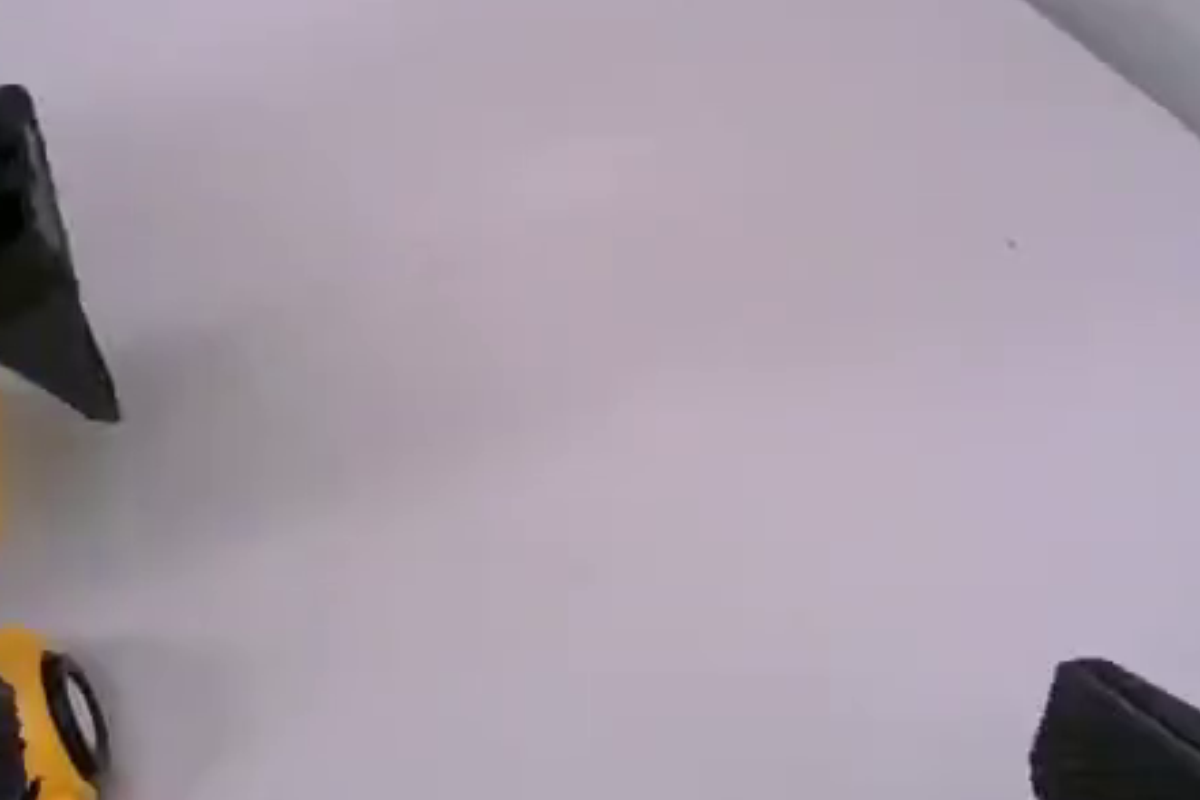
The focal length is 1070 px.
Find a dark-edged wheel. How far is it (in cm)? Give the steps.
Location: (74, 706)
Edge pixels: (49, 652), (103, 774)
Size in pixels = sqrt((103 - 49)^2 + (774 - 652)^2) = 133 px
Real size ≈ 2.8 cm
Depth = focal length * real size / size in pixels = 1070 * 2.8 / 133 = 22.5 cm
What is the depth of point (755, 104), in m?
0.356
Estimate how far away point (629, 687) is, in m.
0.240
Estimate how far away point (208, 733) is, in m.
0.235
